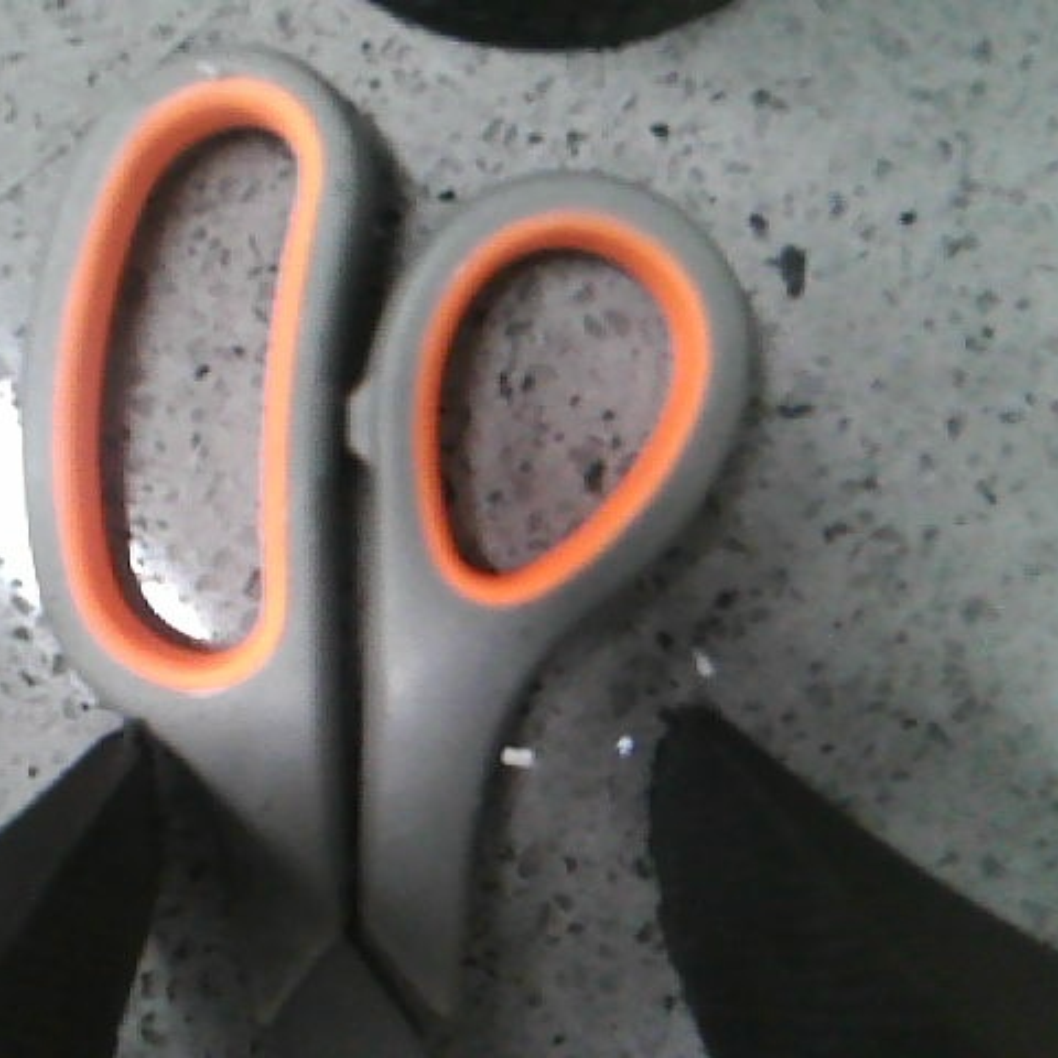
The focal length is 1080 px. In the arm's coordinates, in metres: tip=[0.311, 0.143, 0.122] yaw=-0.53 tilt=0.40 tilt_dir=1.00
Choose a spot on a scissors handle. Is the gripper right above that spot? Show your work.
Scissors handle: pixel (245, 710)
Going straight down, the gripper lands at: (420, 799)
Offset right in the image ≈ -0.018 m
Offset up in the image ≈ 0.010 m
Image right, in the arm's axes = (cos(yaw), sin(yaw)) = (cos(-0.53), sin(-0.53)) = (0.863, -0.506)
Image up, in the arm's axes = (-sin(yaw), cos(yaw)) = (0.506, 0.863)
Move = offset right × image right + offset up × image up = -0.018 × (0.863, -0.506) + 0.010 × (0.506, 0.863) = (-0.010, 0.018) m
Goal = tip + move = (0.311, 0.143) + (-0.010, 0.018) = (0.301, 0.161) m
Distance to move = √((-0.010)² + 0.018²) = 0.021 m
Lined up (within 0.02 m)? 0.021 ≥ 0.02, so no
